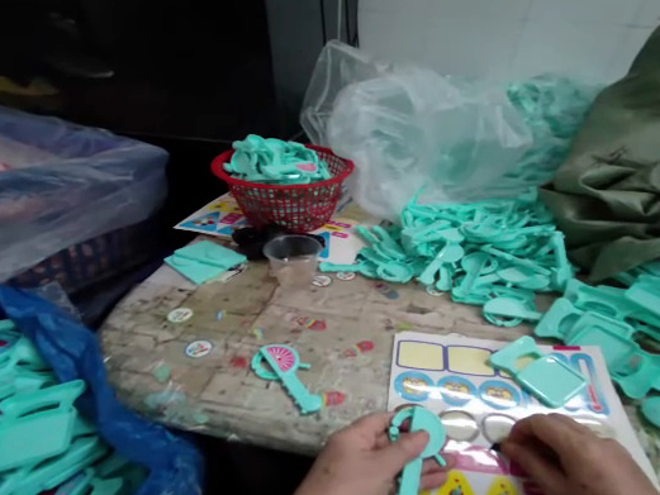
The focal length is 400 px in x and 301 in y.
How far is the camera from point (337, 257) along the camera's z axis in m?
0.547

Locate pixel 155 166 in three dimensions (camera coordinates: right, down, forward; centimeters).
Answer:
(-29.6, -18.4, 71.5)

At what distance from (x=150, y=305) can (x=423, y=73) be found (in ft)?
1.743

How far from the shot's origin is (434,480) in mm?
287

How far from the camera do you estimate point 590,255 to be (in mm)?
494

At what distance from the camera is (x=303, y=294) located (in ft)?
1.597

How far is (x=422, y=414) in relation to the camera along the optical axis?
0.315 m

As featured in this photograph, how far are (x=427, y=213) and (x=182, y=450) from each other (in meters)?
0.459

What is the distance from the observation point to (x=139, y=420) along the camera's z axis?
32.0cm

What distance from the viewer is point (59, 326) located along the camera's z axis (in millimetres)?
405

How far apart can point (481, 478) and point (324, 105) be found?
0.635m

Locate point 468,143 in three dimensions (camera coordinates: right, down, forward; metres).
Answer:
(0.218, -0.213, 0.608)

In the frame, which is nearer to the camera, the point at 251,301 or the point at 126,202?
the point at 251,301

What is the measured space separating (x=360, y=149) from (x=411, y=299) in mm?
262

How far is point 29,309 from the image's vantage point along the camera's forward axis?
0.414m

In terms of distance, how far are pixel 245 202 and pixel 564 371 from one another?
1.511 ft

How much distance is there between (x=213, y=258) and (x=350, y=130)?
0.288 m

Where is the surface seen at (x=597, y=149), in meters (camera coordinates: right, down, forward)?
(0.426, -0.207, 0.604)

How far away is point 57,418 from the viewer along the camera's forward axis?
329mm
